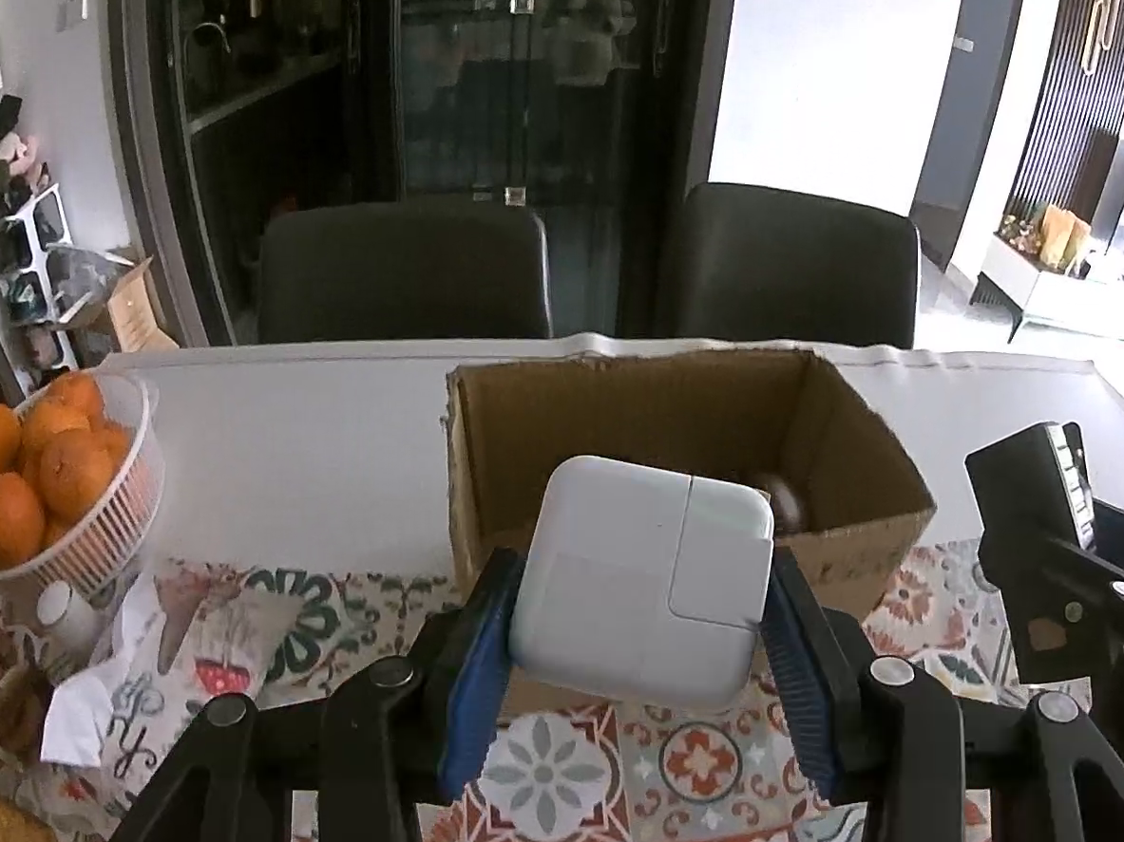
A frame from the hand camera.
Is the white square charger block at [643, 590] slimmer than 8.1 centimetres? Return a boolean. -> True
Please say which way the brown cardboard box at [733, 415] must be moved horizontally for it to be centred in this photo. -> left
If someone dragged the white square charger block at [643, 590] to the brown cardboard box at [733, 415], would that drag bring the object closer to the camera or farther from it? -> farther
